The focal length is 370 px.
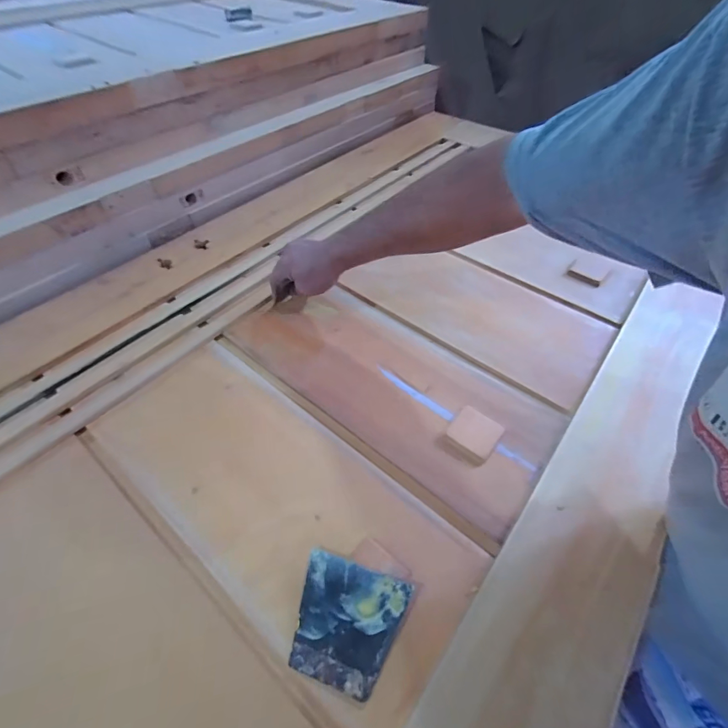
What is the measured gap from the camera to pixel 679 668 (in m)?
0.422

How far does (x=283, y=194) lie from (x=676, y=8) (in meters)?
1.318

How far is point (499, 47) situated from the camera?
1.366 m

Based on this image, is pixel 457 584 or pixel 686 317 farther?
pixel 686 317

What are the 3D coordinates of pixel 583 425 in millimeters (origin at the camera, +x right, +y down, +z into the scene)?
(278, 78, 476)

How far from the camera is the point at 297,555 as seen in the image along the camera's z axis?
1.295ft

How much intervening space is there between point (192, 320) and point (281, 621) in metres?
0.454

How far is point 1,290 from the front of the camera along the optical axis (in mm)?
619

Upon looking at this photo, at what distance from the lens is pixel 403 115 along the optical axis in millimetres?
1160

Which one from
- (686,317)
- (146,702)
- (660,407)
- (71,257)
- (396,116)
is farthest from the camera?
(396,116)

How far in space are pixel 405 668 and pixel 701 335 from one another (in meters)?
0.632

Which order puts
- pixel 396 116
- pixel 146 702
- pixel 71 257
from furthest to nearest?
pixel 396 116
pixel 71 257
pixel 146 702

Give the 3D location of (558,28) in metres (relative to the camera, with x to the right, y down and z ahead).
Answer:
(0.653, -1.124, 1.255)

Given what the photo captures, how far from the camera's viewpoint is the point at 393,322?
626mm

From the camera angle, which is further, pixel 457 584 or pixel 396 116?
pixel 396 116

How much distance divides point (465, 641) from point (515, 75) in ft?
5.704

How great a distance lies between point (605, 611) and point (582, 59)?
5.404ft

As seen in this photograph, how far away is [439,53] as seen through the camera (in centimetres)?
143.5

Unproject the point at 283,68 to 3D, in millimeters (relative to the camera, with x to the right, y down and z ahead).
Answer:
(-182, -666, 843)

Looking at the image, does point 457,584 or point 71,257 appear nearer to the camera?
point 457,584

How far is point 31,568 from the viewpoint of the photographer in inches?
16.33

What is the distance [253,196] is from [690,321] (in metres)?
0.905

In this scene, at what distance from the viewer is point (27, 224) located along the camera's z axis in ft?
1.995
